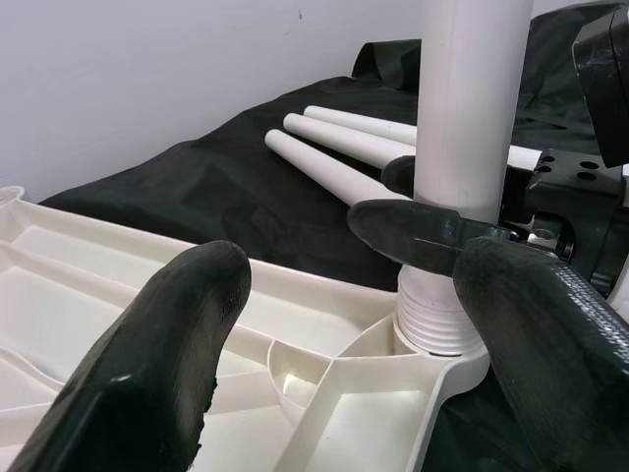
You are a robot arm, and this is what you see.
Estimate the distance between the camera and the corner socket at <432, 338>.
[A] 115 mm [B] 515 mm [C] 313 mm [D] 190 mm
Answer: [D]
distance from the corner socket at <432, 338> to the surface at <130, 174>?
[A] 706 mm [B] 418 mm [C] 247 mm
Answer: [B]
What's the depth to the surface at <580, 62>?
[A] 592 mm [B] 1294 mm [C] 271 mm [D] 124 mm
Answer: [D]
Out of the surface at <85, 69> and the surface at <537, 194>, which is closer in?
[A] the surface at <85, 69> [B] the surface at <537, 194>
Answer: [B]
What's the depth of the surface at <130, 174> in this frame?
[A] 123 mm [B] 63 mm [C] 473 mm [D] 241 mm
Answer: [C]
